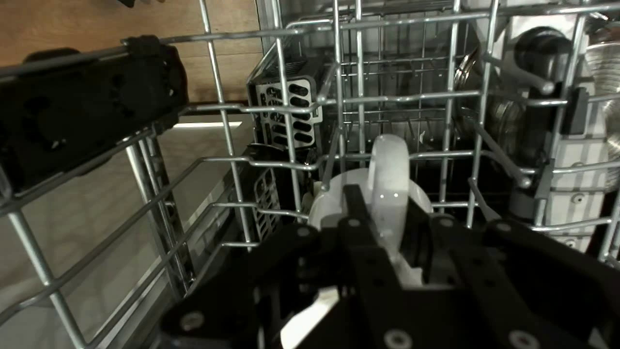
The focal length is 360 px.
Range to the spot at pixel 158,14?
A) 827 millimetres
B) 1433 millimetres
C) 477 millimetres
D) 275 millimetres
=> A) 827 millimetres
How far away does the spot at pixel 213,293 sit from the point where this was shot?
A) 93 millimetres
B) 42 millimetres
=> A) 93 millimetres
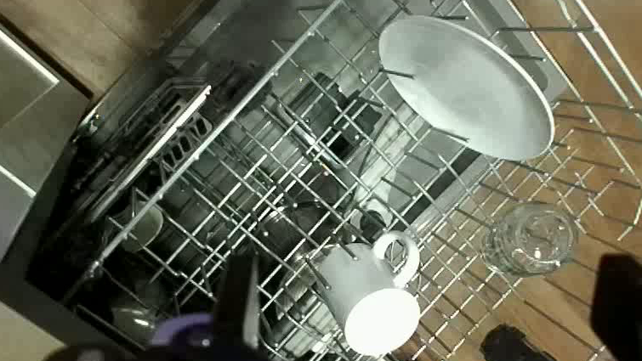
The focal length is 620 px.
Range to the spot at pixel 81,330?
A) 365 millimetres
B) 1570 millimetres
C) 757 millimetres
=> A) 365 millimetres
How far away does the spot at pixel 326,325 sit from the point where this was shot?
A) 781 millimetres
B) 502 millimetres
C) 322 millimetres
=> A) 781 millimetres
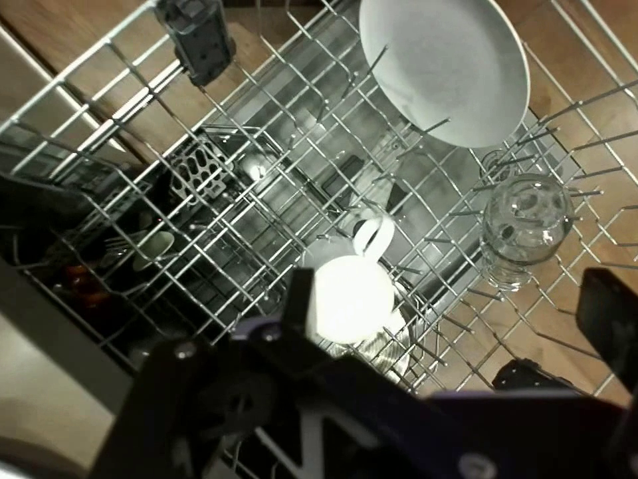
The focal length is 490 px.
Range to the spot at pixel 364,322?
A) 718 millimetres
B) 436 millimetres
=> B) 436 millimetres
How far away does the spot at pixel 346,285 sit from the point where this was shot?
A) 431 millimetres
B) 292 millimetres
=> A) 431 millimetres
